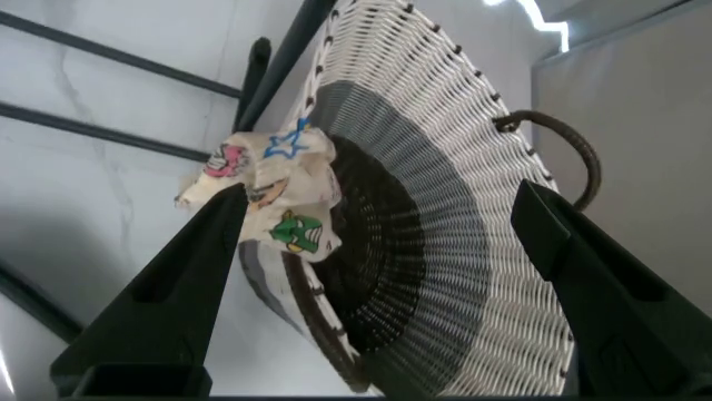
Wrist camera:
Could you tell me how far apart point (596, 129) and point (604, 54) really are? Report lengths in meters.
roughly 0.221m
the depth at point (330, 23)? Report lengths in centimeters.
roughly 33.9cm
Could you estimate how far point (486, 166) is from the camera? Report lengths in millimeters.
roughly 486mm
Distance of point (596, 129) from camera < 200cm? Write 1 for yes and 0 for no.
1
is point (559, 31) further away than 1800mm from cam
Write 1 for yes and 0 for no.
0
